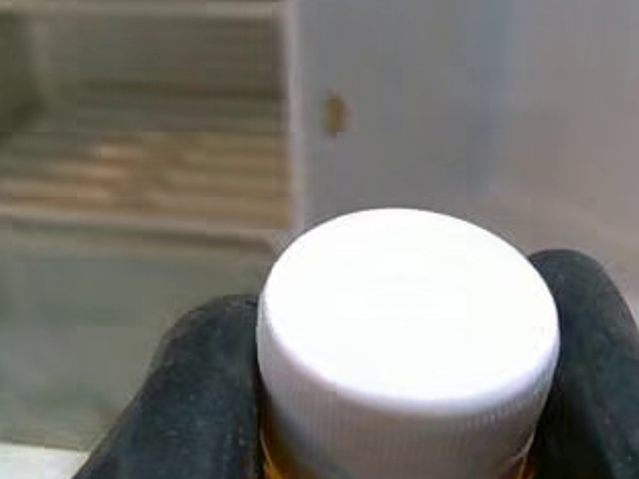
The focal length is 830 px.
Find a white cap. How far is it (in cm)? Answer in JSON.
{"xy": [406, 335], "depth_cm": 7.3}
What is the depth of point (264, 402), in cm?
7.7
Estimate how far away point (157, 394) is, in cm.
7.1
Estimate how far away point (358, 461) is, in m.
0.072
